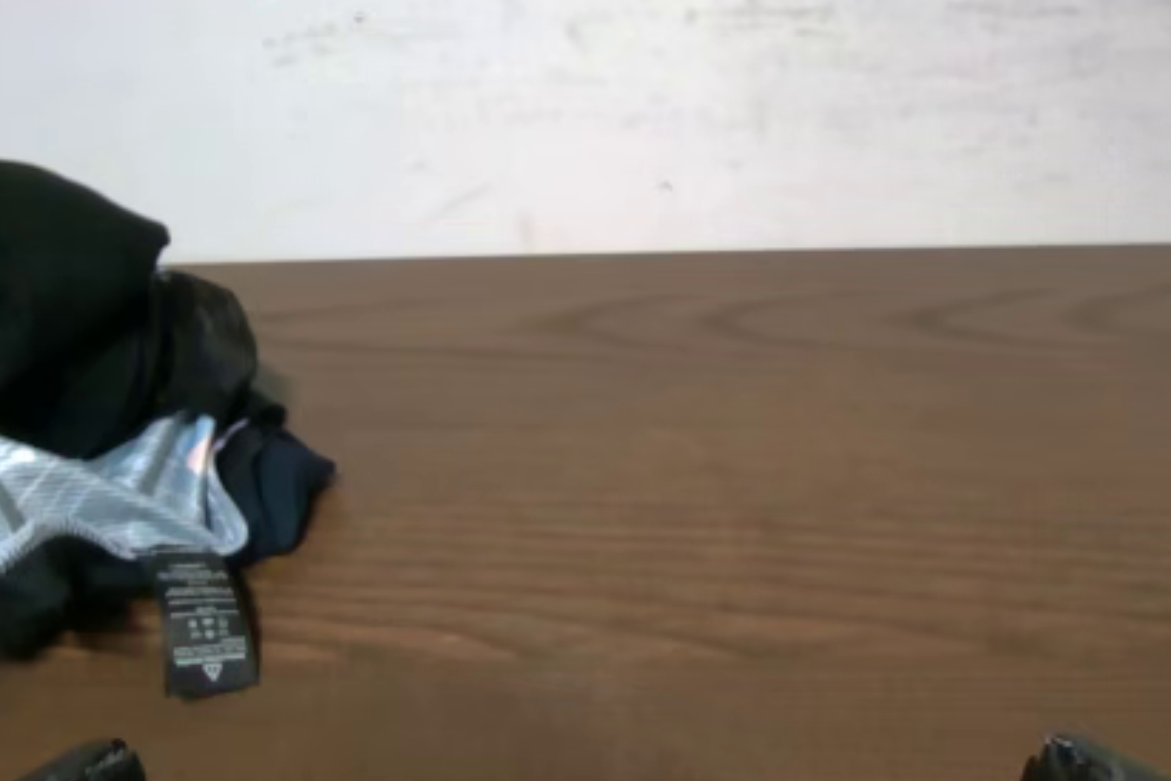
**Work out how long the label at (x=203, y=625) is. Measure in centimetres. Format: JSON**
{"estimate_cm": 4.9}

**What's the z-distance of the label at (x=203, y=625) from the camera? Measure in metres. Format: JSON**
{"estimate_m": 0.302}

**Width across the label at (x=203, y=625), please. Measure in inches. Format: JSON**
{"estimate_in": 1.1}

